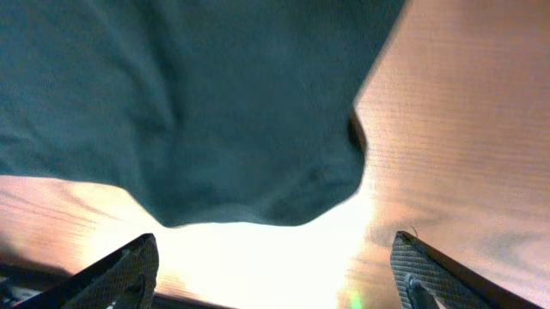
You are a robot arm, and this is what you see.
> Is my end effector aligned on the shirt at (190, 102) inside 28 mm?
No.
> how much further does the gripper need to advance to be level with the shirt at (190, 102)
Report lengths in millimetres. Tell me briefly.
The shirt at (190, 102): 142 mm.
